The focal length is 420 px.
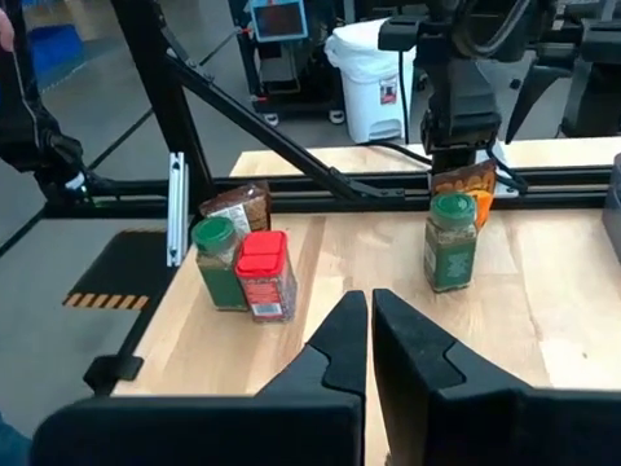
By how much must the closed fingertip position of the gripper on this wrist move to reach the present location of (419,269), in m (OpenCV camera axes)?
(0.116, 0.025, 0.386)

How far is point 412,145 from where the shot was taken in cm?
71.4

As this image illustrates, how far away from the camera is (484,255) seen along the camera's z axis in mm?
499

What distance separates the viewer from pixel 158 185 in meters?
0.684

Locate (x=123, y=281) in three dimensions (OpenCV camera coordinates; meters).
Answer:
(-0.818, 0.213, 1.854)

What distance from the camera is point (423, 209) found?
0.578 metres

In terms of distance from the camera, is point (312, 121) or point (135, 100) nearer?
point (312, 121)

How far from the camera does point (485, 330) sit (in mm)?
418

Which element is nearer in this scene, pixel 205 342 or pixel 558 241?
pixel 205 342

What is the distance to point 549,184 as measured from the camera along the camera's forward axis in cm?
56.6

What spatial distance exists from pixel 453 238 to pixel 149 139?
2.925m

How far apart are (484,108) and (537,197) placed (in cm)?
18.1

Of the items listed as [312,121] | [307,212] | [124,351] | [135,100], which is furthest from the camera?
[135,100]

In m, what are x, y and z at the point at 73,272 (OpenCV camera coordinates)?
(-1.090, 0.181, 1.948)

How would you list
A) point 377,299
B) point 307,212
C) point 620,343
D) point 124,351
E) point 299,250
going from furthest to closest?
point 307,212 > point 299,250 > point 124,351 > point 620,343 > point 377,299

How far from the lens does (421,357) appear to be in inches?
2.68

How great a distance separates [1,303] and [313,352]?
2245 mm

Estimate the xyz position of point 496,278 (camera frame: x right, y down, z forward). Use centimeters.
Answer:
(21.1, 5.2, 46.8)

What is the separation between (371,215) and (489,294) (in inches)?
7.80

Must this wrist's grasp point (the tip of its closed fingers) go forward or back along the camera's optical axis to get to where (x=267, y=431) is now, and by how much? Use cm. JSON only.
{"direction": "back", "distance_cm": 7.3}

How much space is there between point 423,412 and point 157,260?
200.7 centimetres

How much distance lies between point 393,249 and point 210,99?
29.4cm

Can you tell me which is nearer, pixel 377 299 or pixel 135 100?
pixel 377 299

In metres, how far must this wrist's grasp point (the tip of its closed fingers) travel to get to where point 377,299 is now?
0.014

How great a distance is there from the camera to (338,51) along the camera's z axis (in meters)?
2.207

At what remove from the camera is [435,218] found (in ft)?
1.351

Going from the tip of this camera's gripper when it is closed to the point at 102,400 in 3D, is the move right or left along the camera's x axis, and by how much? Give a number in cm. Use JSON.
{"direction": "left", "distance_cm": 3.2}
